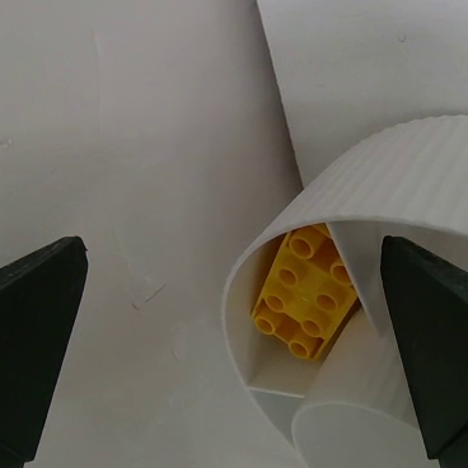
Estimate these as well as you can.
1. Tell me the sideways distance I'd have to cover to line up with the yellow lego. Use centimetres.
About 2.7 centimetres to the right, I think.
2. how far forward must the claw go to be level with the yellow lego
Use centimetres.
0.6 centimetres from the fingertips.
